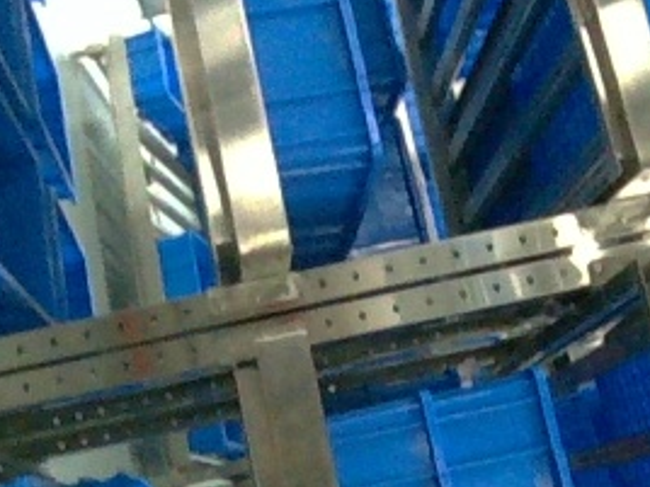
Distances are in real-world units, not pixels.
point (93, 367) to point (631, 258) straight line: 80 centimetres
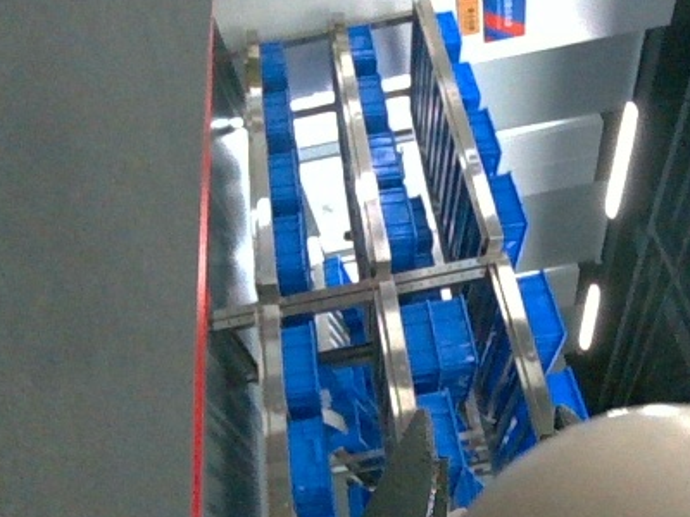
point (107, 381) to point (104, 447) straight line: 5 centimetres
